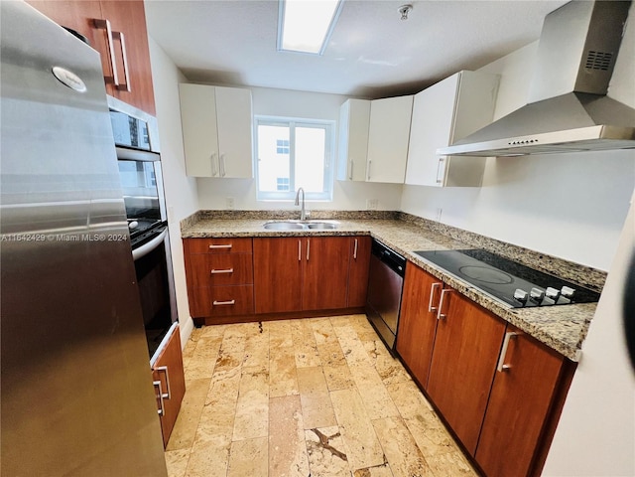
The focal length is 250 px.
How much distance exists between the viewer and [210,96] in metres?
2.21

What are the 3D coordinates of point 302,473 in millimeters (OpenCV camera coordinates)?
(-74, 1124, 1208)

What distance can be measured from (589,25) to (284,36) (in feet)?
4.95

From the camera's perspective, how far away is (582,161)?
51.7 inches

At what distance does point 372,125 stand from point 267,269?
1.73m

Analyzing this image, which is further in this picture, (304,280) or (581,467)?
(304,280)

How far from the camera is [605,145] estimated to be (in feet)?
3.51

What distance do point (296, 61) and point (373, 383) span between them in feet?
7.96

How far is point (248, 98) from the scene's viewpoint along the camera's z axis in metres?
2.27

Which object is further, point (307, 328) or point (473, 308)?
point (307, 328)

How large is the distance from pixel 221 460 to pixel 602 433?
1498mm

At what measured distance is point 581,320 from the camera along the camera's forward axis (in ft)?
3.11

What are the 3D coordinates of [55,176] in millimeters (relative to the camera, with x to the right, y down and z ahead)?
(-465, -110, 447)

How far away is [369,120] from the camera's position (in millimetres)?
2514

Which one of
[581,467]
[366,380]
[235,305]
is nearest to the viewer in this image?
[581,467]

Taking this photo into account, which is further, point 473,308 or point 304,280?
point 304,280

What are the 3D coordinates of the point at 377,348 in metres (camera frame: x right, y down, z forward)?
(0.50, 0.92, 2.12)

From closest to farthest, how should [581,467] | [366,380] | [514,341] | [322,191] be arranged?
1. [581,467]
2. [514,341]
3. [366,380]
4. [322,191]

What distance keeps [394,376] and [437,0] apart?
224cm

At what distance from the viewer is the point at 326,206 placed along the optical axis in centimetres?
292

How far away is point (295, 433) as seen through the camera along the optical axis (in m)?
1.40

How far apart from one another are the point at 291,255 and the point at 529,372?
68.5 inches

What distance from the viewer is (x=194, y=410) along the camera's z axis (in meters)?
1.52
